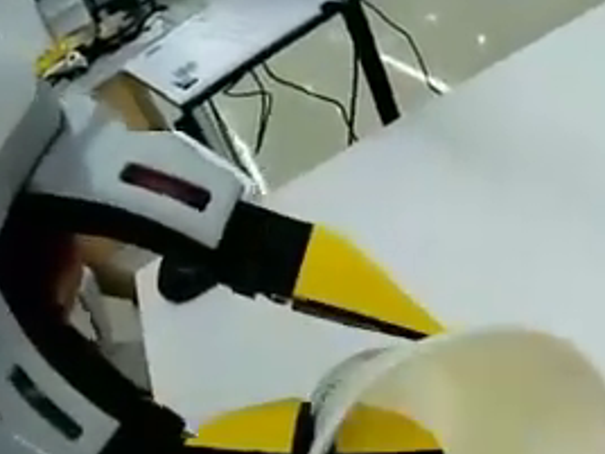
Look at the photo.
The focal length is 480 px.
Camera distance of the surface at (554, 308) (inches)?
~11.7 inches
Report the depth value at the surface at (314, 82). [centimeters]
~250.6 centimeters
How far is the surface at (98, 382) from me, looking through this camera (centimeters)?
~12.4 centimeters
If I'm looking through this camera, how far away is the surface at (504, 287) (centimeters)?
~32.8 centimeters
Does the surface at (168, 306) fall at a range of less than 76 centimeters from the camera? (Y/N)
Y
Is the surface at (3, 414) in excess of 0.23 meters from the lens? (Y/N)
N
